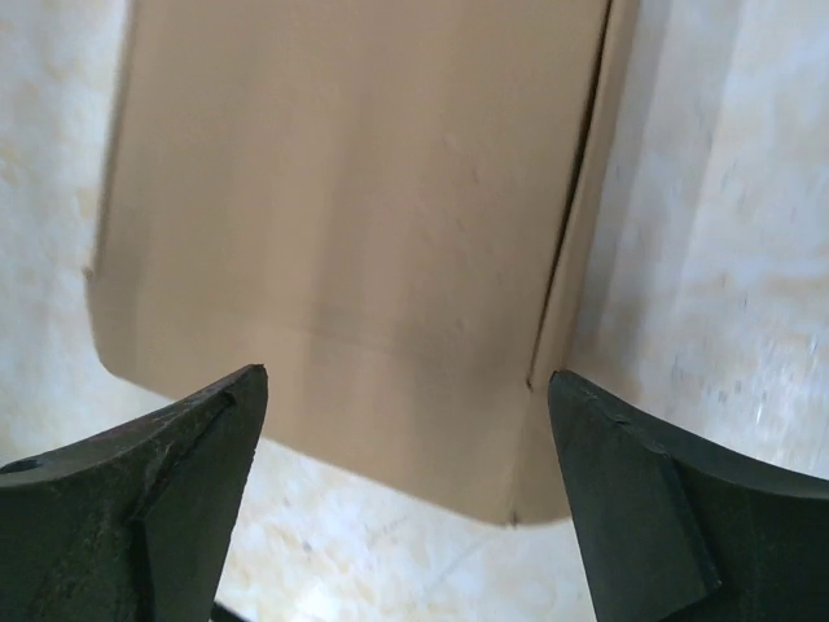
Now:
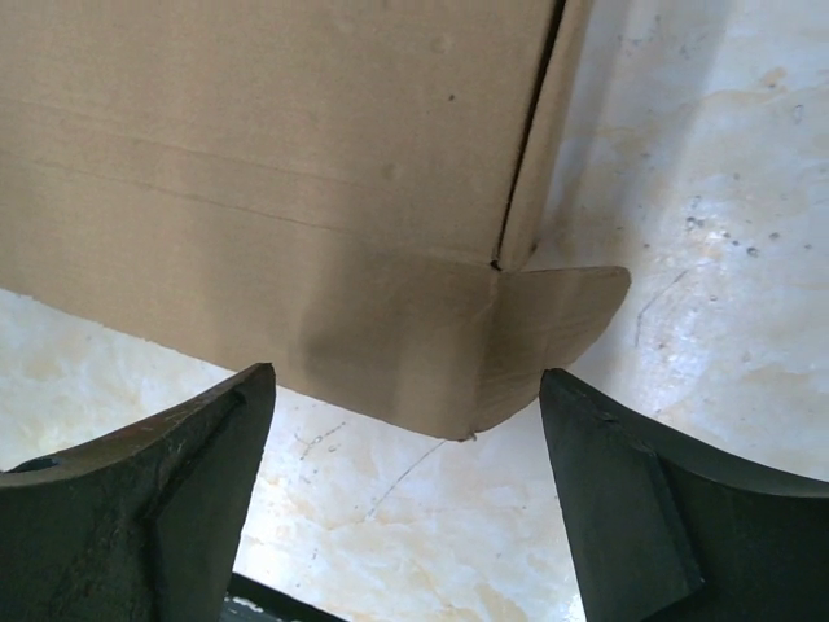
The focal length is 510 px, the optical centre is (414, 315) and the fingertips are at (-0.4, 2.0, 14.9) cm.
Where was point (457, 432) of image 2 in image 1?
[498, 515]
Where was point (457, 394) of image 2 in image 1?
[498, 477]
